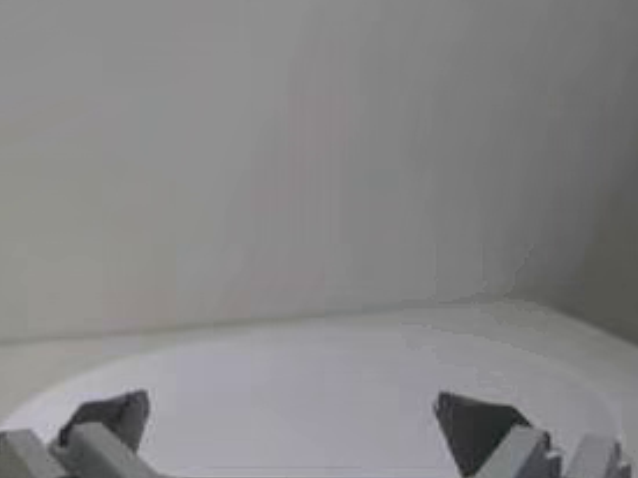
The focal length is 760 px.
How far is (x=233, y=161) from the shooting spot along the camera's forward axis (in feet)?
2.329

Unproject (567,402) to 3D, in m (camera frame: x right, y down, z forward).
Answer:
(0.134, 0.089, 0.427)

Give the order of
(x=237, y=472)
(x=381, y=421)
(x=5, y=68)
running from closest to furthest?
(x=237, y=472)
(x=381, y=421)
(x=5, y=68)

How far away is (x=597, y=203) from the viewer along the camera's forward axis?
0.812 m

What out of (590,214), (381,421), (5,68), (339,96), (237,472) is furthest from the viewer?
(590,214)

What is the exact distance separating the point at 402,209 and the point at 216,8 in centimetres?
26.2

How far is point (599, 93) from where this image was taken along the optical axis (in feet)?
2.601

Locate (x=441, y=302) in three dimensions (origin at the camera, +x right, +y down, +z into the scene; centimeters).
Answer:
(12.2, 6.4, 78.3)

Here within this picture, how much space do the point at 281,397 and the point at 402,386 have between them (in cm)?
8.2

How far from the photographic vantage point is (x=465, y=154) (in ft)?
2.512

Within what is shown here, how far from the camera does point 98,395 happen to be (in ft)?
1.501

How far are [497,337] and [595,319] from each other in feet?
0.755

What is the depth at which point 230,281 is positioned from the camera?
0.727 m

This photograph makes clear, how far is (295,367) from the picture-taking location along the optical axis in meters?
0.549

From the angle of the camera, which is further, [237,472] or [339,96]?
[339,96]

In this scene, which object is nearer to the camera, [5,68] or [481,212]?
[5,68]

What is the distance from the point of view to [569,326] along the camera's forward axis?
26.56 inches

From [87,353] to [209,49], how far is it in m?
0.294

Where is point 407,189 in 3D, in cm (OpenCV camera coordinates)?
(8.5, -4.9, 75.6)

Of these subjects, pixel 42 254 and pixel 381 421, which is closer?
pixel 381 421

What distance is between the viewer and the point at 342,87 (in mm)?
724

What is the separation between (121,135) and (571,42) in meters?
0.454

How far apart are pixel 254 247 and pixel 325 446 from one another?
0.319 metres
